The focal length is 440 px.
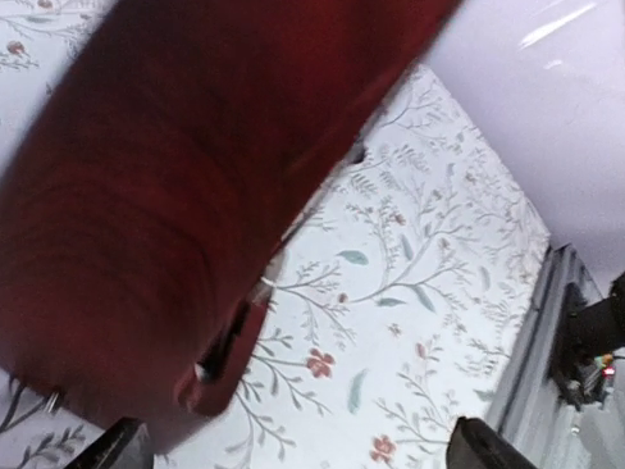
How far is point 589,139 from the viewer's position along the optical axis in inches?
21.59

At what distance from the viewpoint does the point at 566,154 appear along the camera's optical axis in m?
0.579

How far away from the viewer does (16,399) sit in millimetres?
133

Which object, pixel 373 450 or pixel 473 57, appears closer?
pixel 373 450

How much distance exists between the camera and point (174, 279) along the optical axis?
82mm

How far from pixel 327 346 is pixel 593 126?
550 mm

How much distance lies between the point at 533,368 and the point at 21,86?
45.8 cm

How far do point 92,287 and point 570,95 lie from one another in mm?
660

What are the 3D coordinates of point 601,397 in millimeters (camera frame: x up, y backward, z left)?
(-202, -432, -355)

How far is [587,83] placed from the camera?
52.1 cm

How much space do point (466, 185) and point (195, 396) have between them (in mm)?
412

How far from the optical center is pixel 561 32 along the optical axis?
513mm

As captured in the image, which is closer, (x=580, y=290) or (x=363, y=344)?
(x=363, y=344)

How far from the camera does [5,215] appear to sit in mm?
76

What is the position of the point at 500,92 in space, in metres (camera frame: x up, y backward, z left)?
(0.215, -0.604, -0.289)

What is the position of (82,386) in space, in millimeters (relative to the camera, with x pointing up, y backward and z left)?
(-49, -121, 73)

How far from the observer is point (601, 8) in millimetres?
464

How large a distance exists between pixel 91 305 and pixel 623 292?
0.481 meters

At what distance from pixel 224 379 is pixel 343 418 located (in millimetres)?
122

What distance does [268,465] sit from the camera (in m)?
0.183

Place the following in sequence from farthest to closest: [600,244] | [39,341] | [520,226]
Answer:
[600,244] → [520,226] → [39,341]

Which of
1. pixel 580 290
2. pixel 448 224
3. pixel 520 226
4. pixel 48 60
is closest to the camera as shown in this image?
pixel 48 60

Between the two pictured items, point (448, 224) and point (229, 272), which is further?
point (448, 224)
